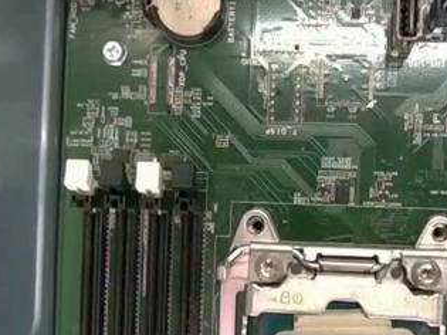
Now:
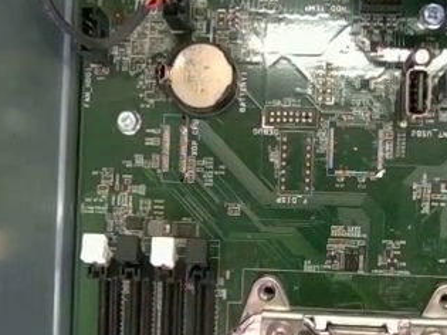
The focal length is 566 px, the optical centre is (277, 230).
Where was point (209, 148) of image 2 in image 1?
[197, 78]
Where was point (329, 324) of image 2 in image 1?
[319, 255]
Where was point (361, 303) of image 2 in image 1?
[352, 235]
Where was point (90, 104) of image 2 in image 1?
[75, 35]
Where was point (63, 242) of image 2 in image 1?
[47, 175]
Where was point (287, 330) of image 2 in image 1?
[276, 261]
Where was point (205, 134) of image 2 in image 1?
[192, 64]
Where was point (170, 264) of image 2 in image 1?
[156, 192]
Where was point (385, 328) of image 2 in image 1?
[376, 259]
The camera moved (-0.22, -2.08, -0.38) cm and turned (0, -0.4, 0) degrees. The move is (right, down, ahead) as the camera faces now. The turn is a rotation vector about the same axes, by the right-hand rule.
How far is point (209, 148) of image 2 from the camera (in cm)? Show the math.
Match in image 1: (197, 78)
Lens distortion: small
Corrected for the turn = (197, 78) rotated by (0, 0.4, 0) degrees = (201, 78)
Shift in y = 78 - 148 = -70 px
Pixels from centre = 78 - 230 = -152 px
Depth = (focal length * move down - pixels from centre * move ahead) / shift = (566 * (-2.08) - (-152) * (-0.38)) / (-70) = (-1177.28 - 57.76) / (-70) = -1235.04 / (-70) = 17.6 cm
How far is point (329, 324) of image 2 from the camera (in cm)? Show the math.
Match in image 1: (319, 255)
Lens distortion: small
Corrected for the turn = (319, 255) rotated by (0, 0.4, 0) degrees = (323, 255)
Shift in y = 255 - 324 = -69 px
Pixels from centre = 255 - 230 = 25 px
Depth = (focal length * move down - pixels from centre * move ahead) / shift = (566 * (-2.08) - 25 * (-0.38)) / (-69) = (-1177.28 - (-9.5)) / (-69) = -1167.78 / (-69) = 16.9 cm
